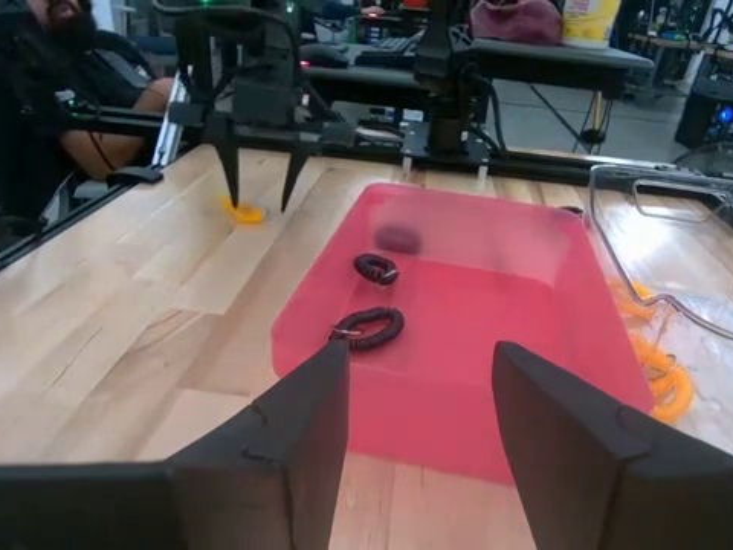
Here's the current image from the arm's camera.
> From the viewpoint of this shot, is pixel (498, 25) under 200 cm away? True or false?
true
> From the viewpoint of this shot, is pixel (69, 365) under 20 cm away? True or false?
false
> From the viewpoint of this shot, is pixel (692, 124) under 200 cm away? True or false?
false
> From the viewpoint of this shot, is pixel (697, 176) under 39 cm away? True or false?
false
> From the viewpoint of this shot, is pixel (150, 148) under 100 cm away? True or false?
true
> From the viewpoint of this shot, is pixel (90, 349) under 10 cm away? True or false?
false
